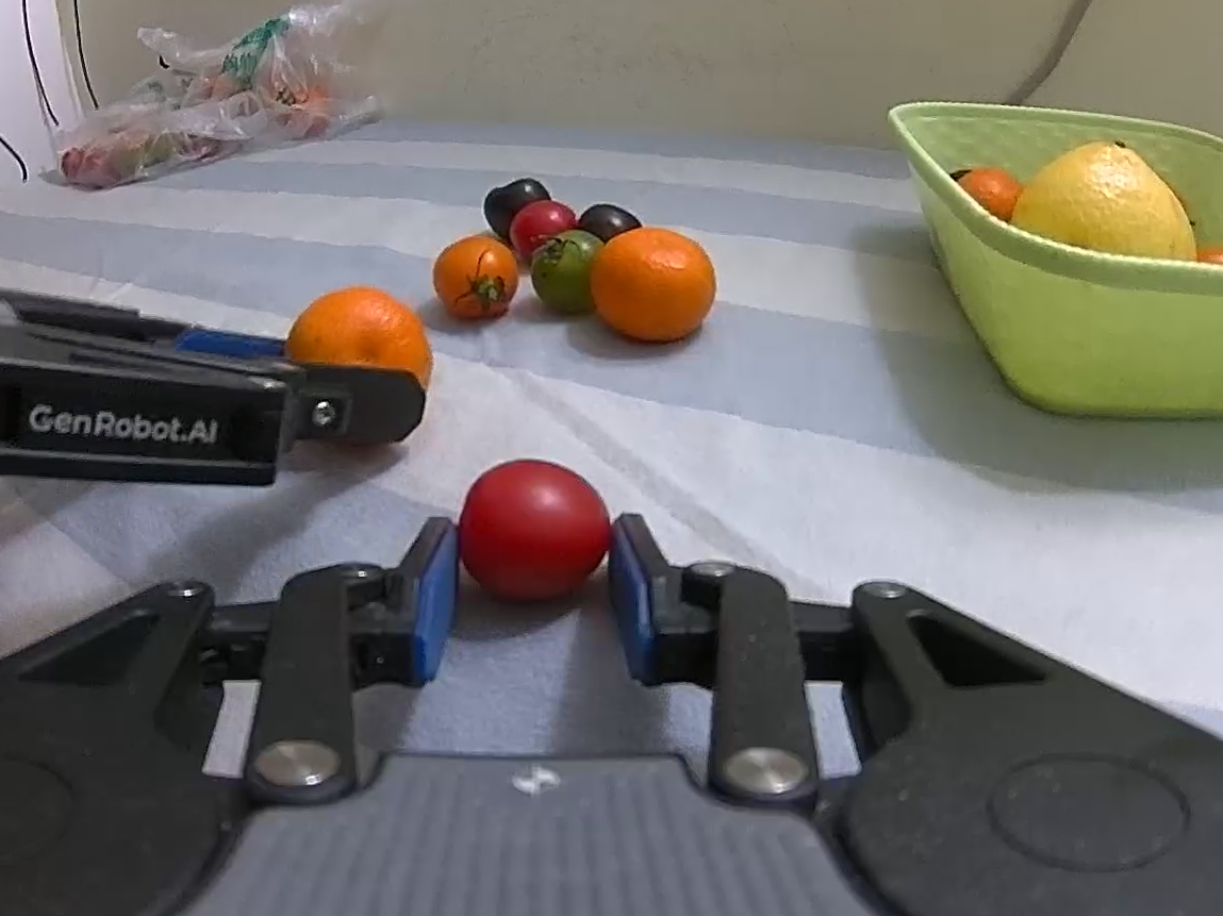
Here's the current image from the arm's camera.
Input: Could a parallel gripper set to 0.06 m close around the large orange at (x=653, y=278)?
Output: yes
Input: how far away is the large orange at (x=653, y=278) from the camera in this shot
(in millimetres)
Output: approx. 236 mm
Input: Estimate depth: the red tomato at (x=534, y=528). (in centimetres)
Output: approx. 13.7 cm
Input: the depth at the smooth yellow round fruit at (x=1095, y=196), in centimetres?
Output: approx. 18.2 cm
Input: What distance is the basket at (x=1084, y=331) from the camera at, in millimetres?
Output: approx. 163 mm
